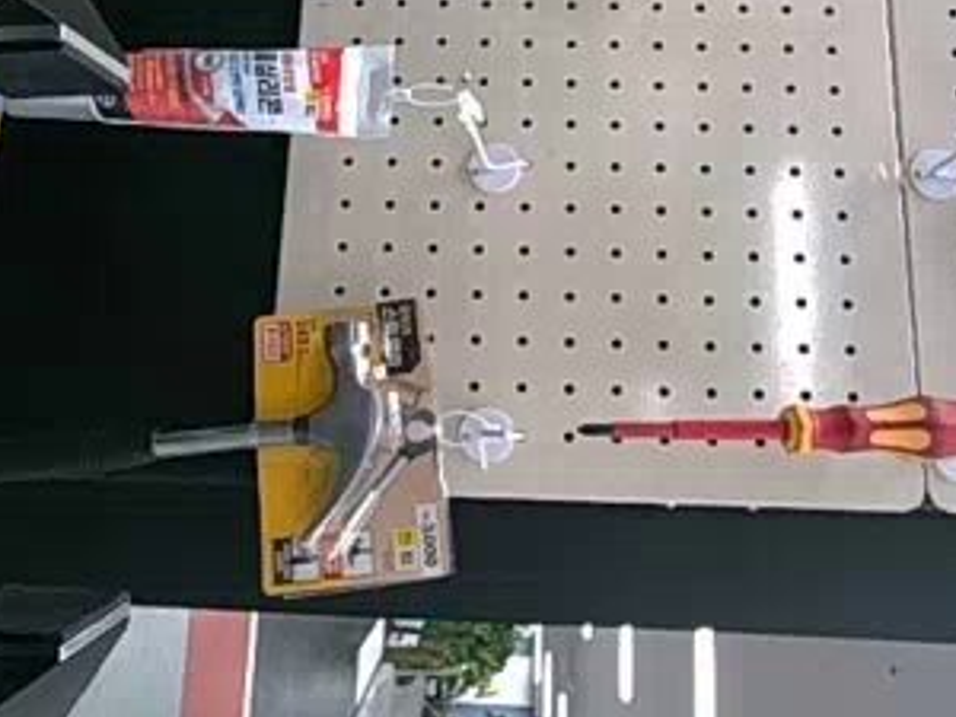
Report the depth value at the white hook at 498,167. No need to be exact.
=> 45 centimetres
